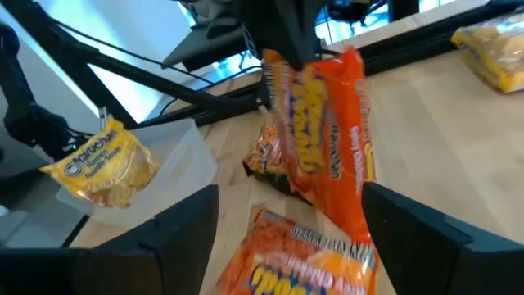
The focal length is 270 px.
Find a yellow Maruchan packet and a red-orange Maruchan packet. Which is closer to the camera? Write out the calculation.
Yellow Maruchan packet: pixel (110, 169), depth ≈ 39.3 cm
Red-orange Maruchan packet: pixel (288, 261), depth ≈ 20.9 cm
Compare the depths: 20.9 < 39.3
Closer to the camera: red-orange Maruchan packet
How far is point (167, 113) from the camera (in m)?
0.619
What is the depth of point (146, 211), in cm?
31.3
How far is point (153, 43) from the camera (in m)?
2.959
